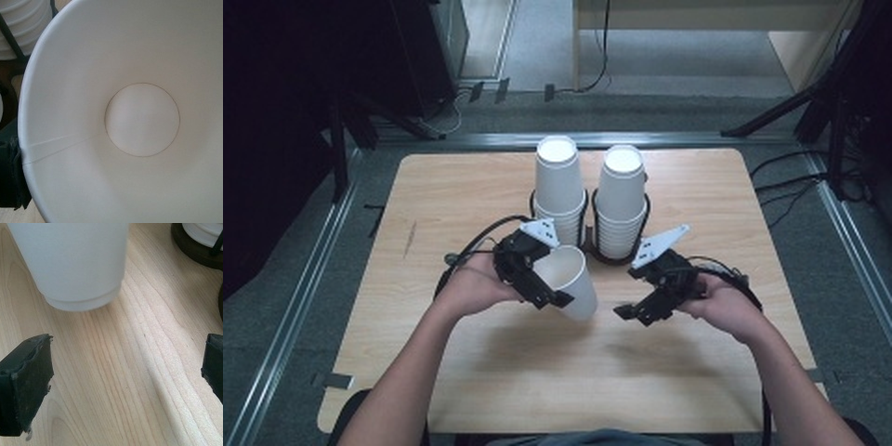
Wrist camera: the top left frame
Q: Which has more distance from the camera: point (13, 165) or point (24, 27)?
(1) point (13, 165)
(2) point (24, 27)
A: (2) point (24, 27)
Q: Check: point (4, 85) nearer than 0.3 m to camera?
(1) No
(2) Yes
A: (2) Yes
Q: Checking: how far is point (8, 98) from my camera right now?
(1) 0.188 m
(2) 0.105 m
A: (1) 0.188 m
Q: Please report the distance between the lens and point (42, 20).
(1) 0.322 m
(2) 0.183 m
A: (2) 0.183 m
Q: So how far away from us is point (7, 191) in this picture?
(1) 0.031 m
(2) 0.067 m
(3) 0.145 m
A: (2) 0.067 m
